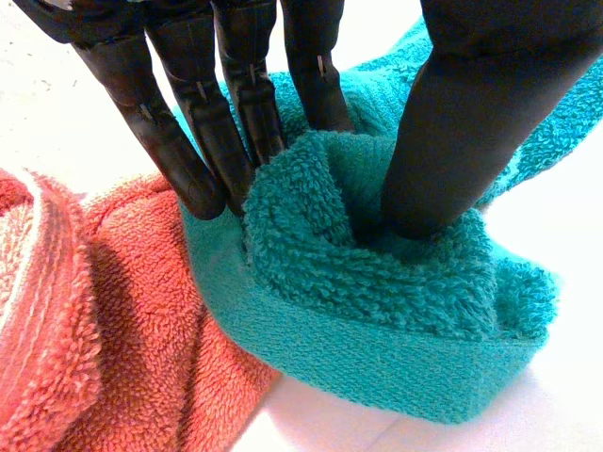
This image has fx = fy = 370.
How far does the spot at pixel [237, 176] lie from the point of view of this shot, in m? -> ~0.120 m.
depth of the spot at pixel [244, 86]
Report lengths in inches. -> ~4.9 in.
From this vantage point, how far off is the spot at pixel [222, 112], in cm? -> ~11.6 cm.
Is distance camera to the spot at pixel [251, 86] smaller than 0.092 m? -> No.
